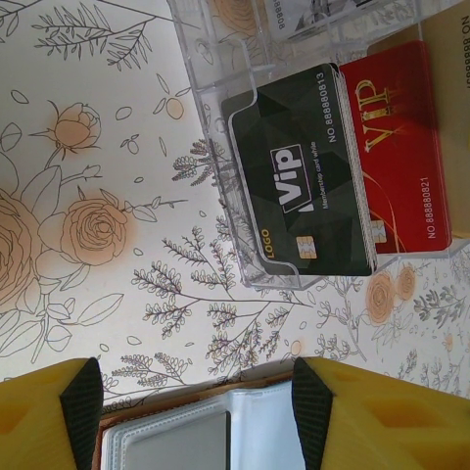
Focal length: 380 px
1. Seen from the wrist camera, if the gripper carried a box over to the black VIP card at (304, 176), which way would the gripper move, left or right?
right
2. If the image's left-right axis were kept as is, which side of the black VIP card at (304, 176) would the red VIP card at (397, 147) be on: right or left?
right
